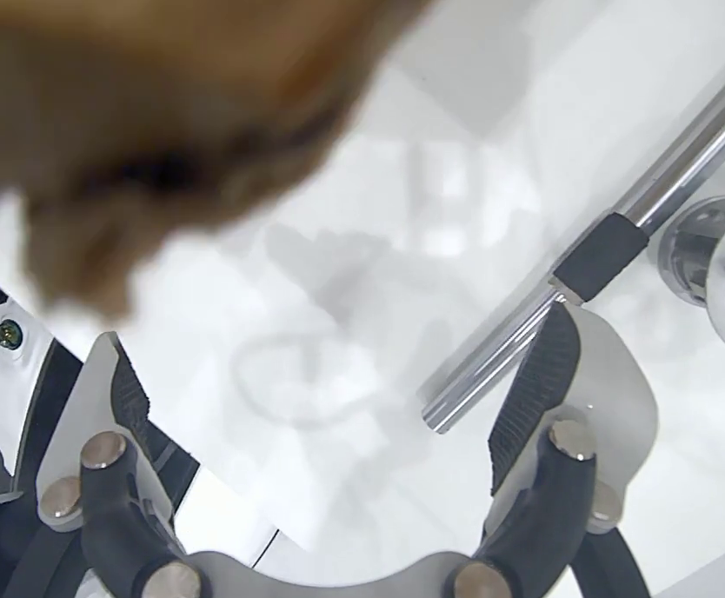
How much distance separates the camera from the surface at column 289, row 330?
Approximately 237 mm

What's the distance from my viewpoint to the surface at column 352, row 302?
Approximately 222 mm

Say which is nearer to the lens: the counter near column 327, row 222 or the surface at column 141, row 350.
The counter near column 327, row 222

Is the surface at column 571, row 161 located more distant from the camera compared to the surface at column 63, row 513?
Yes

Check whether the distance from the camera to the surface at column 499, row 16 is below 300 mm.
Yes

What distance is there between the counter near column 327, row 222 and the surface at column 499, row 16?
Approximately 118 mm

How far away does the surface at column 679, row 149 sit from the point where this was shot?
Approximately 162 mm

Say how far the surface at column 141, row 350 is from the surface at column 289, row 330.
Approximately 110 mm

